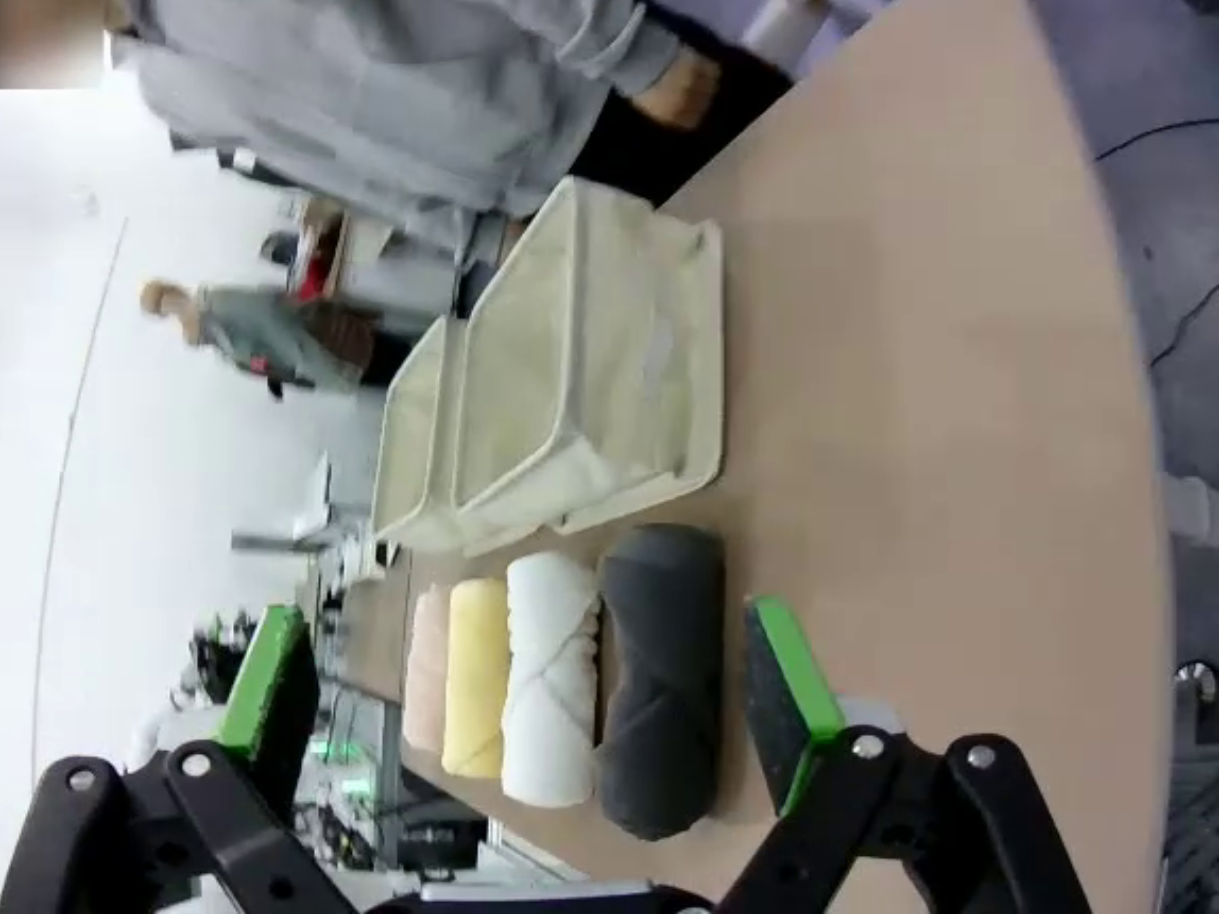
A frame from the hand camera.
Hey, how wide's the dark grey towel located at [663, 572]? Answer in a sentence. The real width of the dark grey towel located at [663, 572] is roughly 2.6 in.
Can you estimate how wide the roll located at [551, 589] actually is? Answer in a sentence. To fit around the roll located at [551, 589], the fingers should spread 2.8 in.
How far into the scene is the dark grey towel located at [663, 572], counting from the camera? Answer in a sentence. By my estimate, the dark grey towel located at [663, 572] is 19.5 in from the camera.
